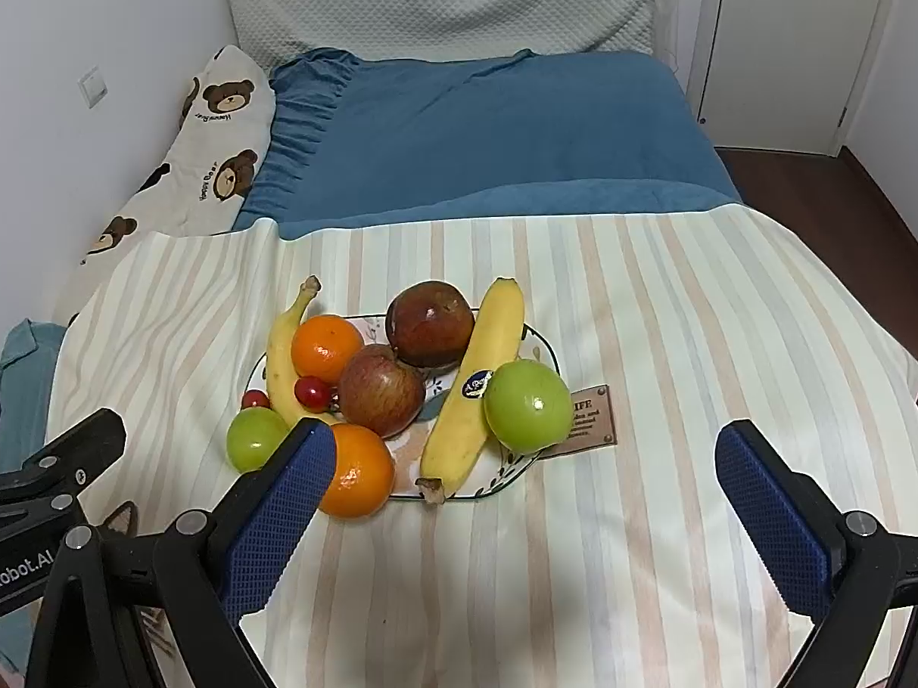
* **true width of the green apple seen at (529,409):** 5.2 cm
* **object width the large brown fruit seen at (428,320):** 6.2 cm
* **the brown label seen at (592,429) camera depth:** 29.9 cm
